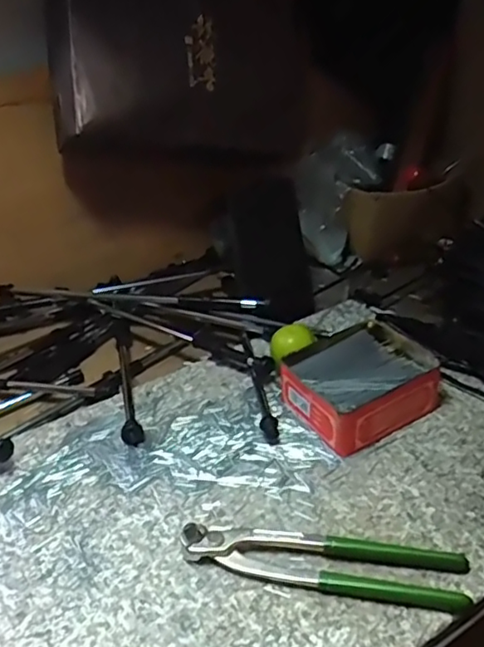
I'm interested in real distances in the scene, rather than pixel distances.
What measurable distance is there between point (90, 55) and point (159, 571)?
0.510m

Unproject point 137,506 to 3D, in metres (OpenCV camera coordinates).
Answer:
(-0.085, 0.149, 0.499)

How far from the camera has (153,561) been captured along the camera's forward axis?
45.3 centimetres

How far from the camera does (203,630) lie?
1.328 ft

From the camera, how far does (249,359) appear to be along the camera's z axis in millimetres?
623

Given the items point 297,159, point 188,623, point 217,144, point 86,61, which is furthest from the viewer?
point 297,159

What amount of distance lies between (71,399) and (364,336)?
318 millimetres

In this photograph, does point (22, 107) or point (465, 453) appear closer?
point (465, 453)

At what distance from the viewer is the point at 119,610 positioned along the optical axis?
1.385ft

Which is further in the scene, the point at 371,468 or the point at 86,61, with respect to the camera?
the point at 86,61

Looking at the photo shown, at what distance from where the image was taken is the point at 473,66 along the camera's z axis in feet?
2.797

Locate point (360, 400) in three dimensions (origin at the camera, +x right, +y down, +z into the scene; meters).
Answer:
(0.108, 0.070, 0.553)

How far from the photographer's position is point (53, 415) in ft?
2.103

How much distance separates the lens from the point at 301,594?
0.422 metres

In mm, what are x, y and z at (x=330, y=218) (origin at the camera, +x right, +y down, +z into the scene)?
(124, -148, 858)

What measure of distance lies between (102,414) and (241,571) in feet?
0.752

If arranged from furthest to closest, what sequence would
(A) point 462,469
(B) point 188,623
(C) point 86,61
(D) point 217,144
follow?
1. (D) point 217,144
2. (C) point 86,61
3. (A) point 462,469
4. (B) point 188,623

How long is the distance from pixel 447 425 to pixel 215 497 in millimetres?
221

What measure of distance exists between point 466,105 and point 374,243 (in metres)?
0.254

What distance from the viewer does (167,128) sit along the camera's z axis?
2.221ft

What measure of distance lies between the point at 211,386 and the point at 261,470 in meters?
0.130

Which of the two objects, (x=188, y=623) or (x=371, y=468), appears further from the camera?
(x=371, y=468)

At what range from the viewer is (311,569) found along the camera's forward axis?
0.434 meters
